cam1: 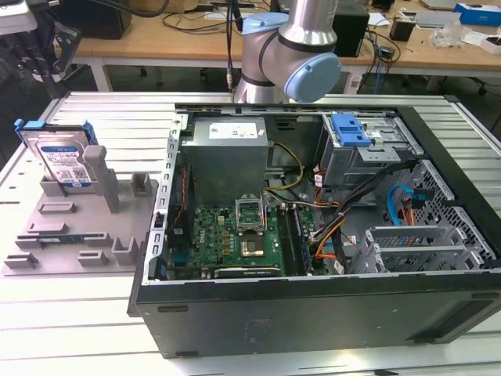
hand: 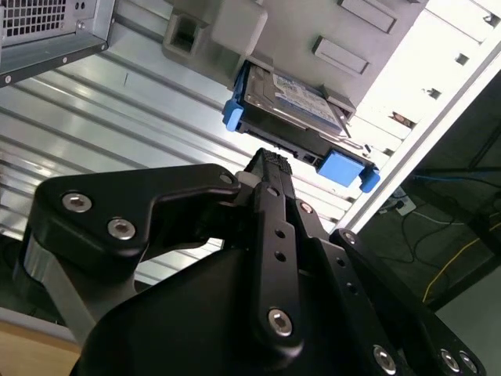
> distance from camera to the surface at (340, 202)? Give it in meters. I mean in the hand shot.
About 0.423m
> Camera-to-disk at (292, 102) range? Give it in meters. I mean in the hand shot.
About 0.241m
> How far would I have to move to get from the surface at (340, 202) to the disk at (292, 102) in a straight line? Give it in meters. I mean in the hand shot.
About 0.222m
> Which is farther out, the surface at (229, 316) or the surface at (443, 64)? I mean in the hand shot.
The surface at (443, 64)
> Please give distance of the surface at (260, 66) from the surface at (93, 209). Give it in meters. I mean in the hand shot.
About 0.255m
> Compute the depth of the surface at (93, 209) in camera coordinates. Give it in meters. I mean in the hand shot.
About 0.072m
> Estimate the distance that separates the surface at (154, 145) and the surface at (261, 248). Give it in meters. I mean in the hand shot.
About 0.337m
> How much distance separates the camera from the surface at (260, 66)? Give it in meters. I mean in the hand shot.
About 0.292m
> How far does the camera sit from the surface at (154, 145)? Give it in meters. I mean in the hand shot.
About 0.389m
